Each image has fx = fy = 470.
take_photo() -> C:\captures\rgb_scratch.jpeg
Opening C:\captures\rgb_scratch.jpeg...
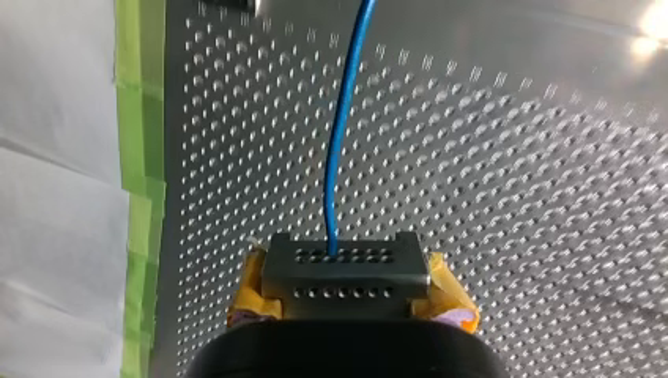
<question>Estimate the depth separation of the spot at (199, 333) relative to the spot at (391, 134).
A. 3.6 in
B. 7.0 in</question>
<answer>B</answer>
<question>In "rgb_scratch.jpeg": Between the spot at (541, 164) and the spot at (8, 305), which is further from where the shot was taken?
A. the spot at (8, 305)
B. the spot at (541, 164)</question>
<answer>A</answer>
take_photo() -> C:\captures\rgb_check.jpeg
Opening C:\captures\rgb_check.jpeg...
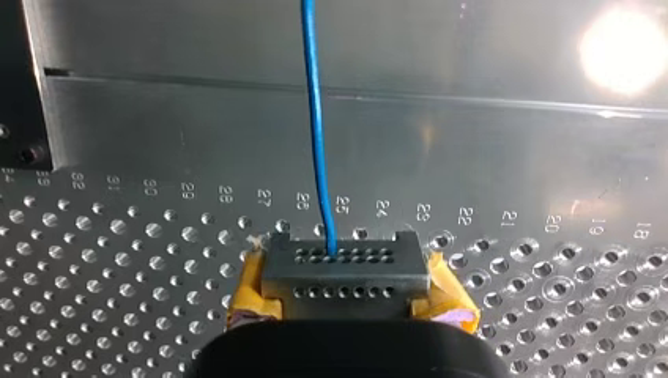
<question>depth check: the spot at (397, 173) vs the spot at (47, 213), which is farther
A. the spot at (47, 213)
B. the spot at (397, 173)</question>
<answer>A</answer>
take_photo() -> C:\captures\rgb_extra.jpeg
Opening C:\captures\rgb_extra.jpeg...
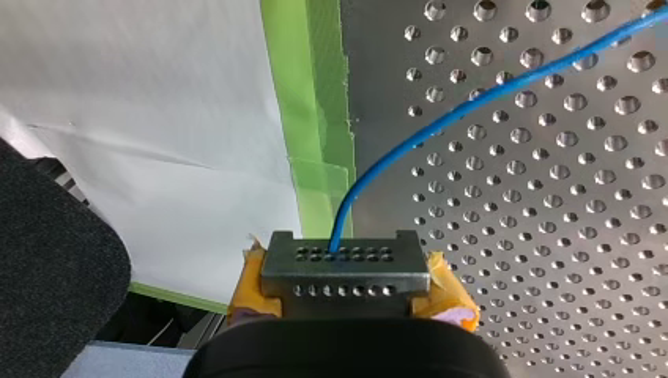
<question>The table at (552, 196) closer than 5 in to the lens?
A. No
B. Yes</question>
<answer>A</answer>
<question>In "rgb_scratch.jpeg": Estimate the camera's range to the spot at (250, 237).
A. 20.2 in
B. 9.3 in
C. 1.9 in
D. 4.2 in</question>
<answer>A</answer>
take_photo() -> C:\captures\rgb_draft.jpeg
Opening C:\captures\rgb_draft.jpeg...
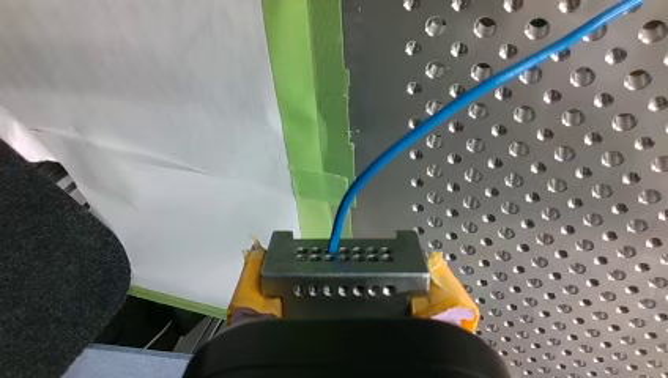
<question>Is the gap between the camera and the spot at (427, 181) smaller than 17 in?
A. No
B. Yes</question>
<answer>B</answer>
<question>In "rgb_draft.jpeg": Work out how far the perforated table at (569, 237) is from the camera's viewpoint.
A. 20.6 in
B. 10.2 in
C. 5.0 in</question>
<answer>B</answer>
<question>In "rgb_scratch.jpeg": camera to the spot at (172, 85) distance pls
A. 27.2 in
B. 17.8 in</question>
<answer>B</answer>
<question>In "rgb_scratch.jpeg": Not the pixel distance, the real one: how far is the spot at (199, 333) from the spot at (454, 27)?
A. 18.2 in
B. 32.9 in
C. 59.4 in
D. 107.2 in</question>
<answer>A</answer>
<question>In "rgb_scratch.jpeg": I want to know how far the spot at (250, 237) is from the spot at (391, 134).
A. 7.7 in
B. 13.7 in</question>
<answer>A</answer>
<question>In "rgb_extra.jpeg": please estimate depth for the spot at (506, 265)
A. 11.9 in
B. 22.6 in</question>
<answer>A</answer>
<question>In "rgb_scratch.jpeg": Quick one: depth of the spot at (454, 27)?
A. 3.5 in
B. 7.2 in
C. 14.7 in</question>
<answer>C</answer>
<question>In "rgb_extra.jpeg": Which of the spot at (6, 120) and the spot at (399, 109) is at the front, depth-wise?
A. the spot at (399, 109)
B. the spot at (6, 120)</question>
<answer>A</answer>
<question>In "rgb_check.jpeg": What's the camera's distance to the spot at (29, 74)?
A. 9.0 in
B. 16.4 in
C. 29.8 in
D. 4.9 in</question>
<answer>A</answer>
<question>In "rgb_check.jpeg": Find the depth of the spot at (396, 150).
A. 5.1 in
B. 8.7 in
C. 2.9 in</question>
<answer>B</answer>
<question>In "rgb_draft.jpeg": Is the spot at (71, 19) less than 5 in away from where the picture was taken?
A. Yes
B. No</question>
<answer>B</answer>
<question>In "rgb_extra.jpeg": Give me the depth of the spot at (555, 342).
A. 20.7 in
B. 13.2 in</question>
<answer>B</answer>
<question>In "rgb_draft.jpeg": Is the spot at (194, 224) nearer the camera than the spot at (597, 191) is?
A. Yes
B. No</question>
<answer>B</answer>
